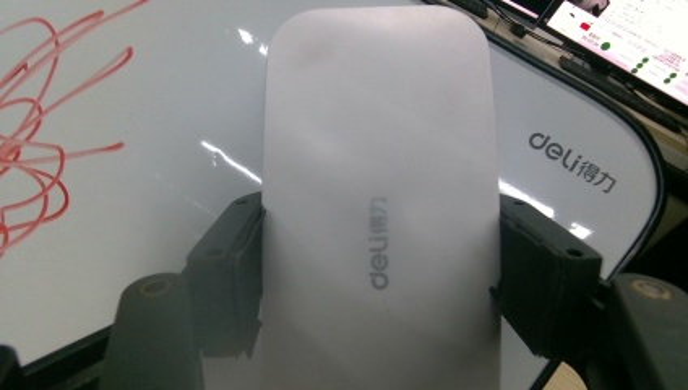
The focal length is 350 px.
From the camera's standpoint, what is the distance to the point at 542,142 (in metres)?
0.115

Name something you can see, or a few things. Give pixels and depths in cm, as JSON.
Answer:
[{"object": "white eraser", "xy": [377, 163], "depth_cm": 9.0}]

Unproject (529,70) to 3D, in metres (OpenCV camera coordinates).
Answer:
(0.062, -0.041, 0.116)

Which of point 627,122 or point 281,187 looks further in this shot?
point 627,122

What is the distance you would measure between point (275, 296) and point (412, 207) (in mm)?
41

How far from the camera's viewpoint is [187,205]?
13.0cm

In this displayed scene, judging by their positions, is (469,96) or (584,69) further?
(584,69)

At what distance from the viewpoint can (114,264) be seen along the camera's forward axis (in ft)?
0.431

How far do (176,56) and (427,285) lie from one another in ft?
0.403

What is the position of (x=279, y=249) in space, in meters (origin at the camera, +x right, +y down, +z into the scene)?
(-0.016, 0.014, 0.090)

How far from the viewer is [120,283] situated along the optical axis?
131mm

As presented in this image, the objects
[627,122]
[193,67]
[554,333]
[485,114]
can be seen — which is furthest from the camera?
[193,67]

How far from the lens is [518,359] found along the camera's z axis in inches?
4.00

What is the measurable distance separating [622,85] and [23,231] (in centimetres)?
169.0

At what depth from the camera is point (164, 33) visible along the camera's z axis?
0.135 m

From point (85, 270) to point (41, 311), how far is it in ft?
0.073

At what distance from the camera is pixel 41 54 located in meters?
0.139

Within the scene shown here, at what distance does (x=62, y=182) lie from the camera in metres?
0.135
